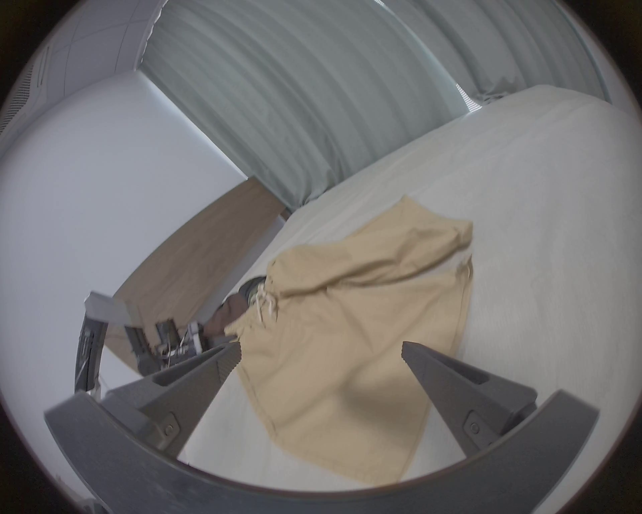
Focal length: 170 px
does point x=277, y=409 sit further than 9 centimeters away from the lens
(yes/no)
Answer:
yes
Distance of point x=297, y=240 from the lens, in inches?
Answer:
28.6 inches
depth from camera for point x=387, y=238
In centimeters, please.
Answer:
23.6 centimeters
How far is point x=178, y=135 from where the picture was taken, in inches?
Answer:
38.2 inches
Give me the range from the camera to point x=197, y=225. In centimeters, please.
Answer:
92.5 centimeters
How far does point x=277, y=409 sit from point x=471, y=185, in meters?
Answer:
0.498 meters
